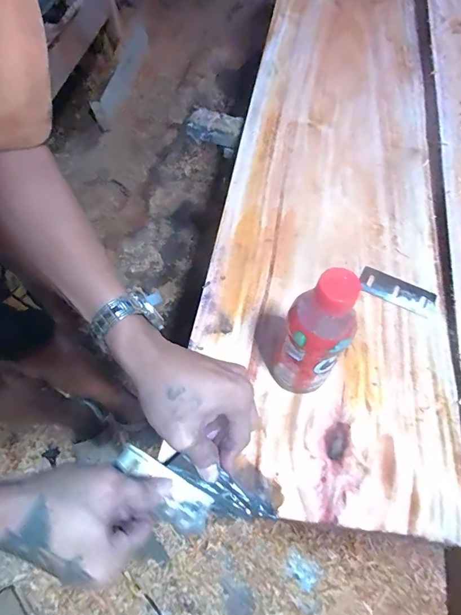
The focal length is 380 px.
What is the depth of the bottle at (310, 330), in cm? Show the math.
Endpoints: (337, 267), (301, 393)
Physical size: about 11.5 cm
Size in pixels = sqrt((337 - 301)^2 + (393 - 267)^2) = 131 px
Distance from the camera = focal length * physical size / size in pixels = 380 * 11.5 / 131 = 33.4 cm
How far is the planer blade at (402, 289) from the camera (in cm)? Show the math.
Endpoints: (359, 276), (435, 308)
Physical size: about 9.9 cm
Size in pixels = sqrt((435 - 359)^2 + (308 - 276)^2) = 82 px
Distance from the camera = focal length * physical size / size in pixels = 380 * 9.9 / 82 = 45.9 cm
